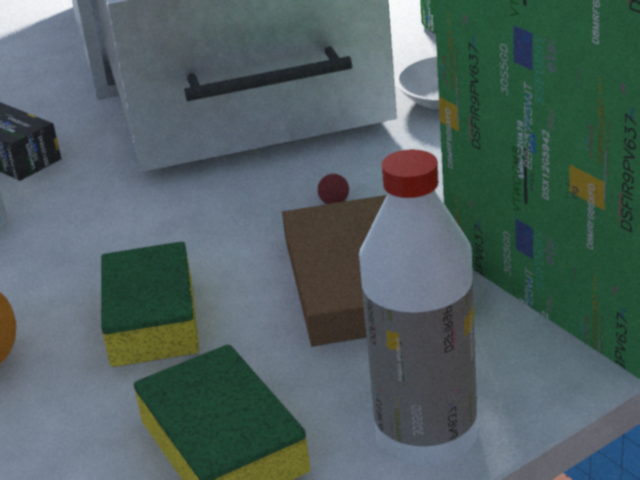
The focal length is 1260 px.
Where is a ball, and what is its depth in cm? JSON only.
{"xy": [333, 188], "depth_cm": 99.1}
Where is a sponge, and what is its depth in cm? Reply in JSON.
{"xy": [221, 421], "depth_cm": 74.7}
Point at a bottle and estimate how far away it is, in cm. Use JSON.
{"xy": [419, 318], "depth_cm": 68.9}
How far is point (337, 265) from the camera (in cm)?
88.7
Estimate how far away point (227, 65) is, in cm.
102.7
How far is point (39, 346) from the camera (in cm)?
88.4
